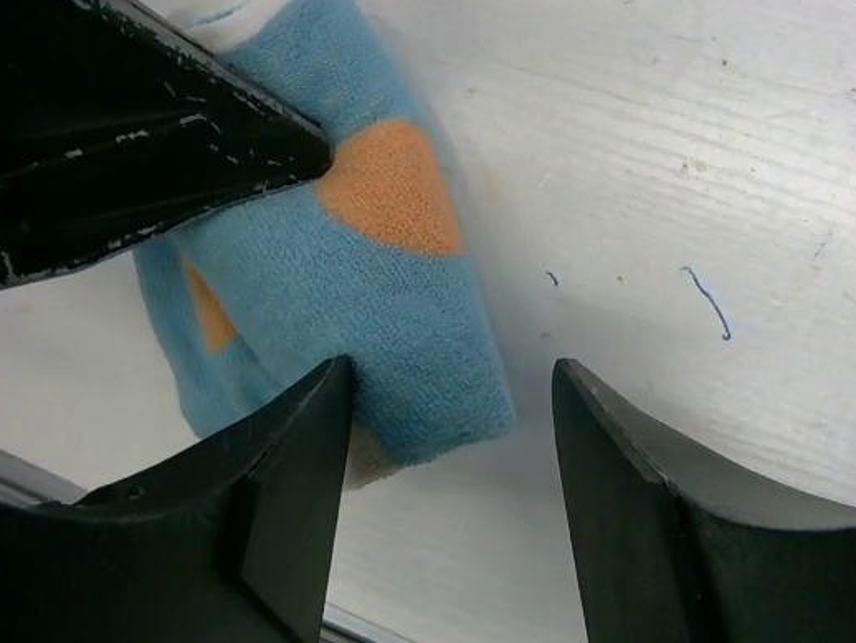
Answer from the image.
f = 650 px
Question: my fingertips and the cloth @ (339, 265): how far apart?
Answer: 39 mm.

